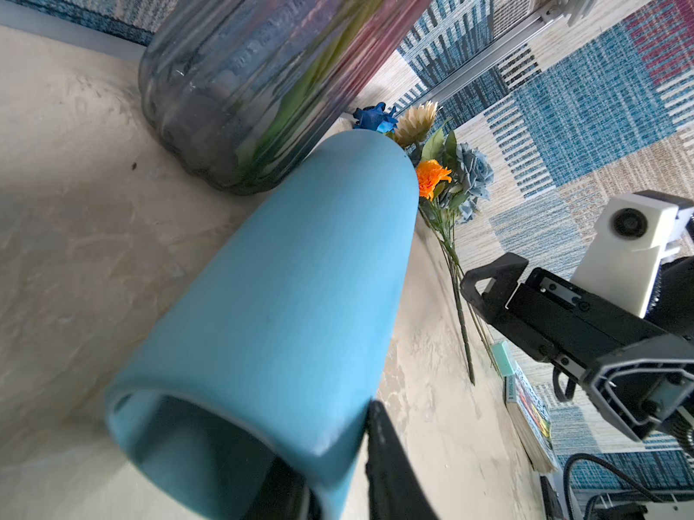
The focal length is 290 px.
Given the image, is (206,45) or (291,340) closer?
(291,340)

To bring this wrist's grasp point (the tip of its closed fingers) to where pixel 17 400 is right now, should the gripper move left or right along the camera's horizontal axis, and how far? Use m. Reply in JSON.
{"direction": "left", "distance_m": 0.106}

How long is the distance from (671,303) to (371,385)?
1.006 ft

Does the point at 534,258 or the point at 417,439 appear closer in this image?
the point at 417,439

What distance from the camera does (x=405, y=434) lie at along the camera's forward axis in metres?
0.269

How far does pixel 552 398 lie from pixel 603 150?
22.14 inches

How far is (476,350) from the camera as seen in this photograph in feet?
1.819

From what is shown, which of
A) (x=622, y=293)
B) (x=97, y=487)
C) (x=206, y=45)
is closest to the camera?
(x=97, y=487)

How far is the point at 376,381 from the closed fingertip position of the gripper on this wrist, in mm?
17

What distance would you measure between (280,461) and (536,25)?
2.610 ft

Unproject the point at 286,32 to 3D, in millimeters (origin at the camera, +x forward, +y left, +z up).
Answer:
(133, 28, 99)

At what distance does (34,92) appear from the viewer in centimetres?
12.7

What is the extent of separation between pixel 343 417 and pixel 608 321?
0.242 m

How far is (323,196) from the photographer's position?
0.126 metres

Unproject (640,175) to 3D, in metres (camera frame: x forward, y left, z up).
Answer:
(0.579, -0.572, 0.155)

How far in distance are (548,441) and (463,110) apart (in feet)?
2.274

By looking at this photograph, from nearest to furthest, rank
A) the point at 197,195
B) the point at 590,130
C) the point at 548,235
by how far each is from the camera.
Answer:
the point at 197,195
the point at 590,130
the point at 548,235

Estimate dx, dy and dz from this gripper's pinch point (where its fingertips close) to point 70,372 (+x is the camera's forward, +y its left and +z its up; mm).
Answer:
(11, 100, 9)

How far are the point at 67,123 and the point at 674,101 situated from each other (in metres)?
0.856

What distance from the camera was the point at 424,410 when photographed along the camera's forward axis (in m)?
0.313

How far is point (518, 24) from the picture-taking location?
1.887ft

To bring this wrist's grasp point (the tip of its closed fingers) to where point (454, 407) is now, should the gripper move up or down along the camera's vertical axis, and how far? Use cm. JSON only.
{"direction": "down", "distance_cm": 12.6}

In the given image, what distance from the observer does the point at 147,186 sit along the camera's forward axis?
155mm

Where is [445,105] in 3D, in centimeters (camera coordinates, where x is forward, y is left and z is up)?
(69.2, -23.3, 34.5)

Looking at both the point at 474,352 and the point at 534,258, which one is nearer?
the point at 474,352

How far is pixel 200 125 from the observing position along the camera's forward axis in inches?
6.19

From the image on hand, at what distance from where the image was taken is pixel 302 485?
63 mm
